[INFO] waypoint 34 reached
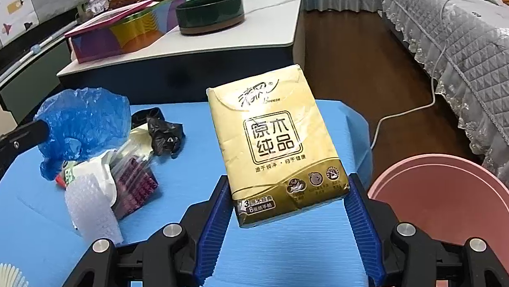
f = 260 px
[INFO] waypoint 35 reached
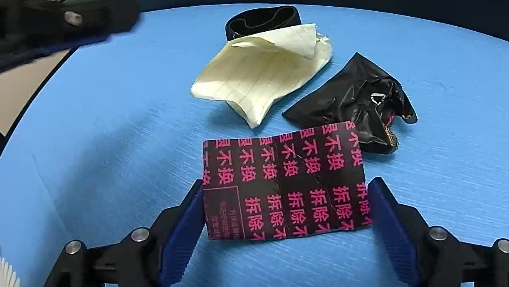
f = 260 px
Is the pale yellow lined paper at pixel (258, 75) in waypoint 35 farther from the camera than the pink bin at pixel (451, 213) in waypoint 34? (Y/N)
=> N.
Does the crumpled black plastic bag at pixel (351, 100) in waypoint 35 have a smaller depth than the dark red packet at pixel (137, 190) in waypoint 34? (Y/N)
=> Y.
